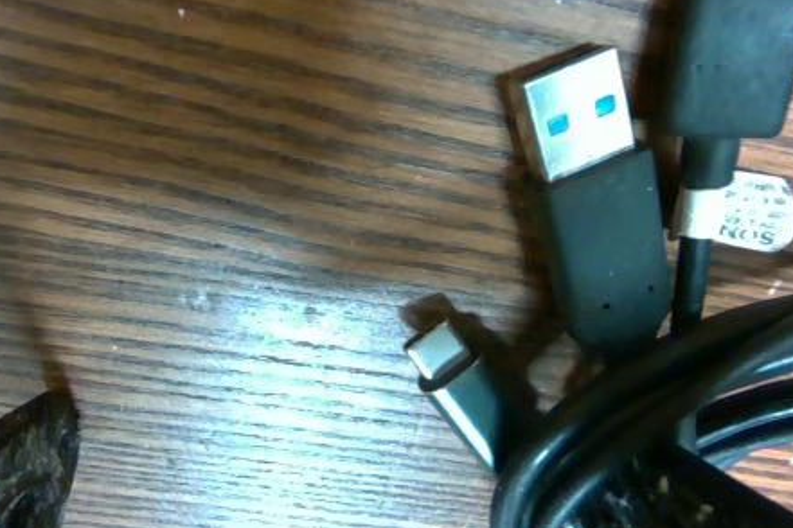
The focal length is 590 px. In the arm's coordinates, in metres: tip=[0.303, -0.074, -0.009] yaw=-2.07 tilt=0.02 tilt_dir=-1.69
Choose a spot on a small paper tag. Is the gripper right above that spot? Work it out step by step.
Small paper tag: pixel (759, 221)
Where the gripper would land: (318, 413)
Offset right in the image: about 0.058 m
Offset up in the image: about 0.038 m
Image right, in the arm's axes = (cos(yaw), sin(yaw)) = (cos(-2.07), sin(-2.07)) = (-0.479, -0.878)
Image up, in the arm's axes = (-sin(yaw), cos(yaw)) = (0.878, -0.479)
Move = offset right * image right + offset up * image up = 0.058 * (-0.479, -0.878) + 0.038 * (0.878, -0.479) = (0.006, -0.069) m
Goal = tip + move = (0.303, -0.074) + (0.006, -0.069) = (0.309, -0.143) m
Length of the move = sqrt(0.006^2 + (-0.069)^2) = 0.069 m
Lined up (within 0.02 m)? 0.069 >= 0.02, so no
